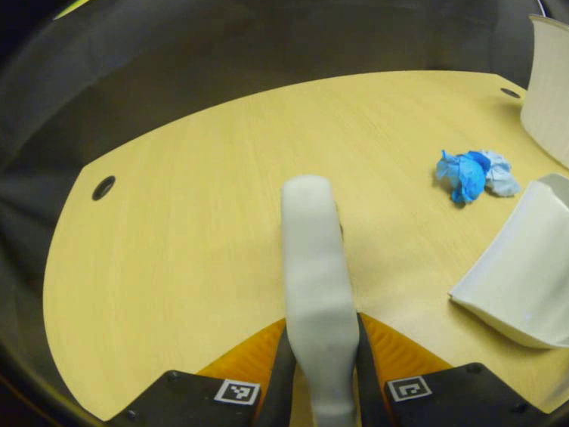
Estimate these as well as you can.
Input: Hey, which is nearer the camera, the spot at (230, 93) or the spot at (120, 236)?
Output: the spot at (120, 236)
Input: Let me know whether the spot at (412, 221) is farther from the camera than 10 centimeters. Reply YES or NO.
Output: YES
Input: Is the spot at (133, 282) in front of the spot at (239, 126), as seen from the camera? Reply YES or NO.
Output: YES
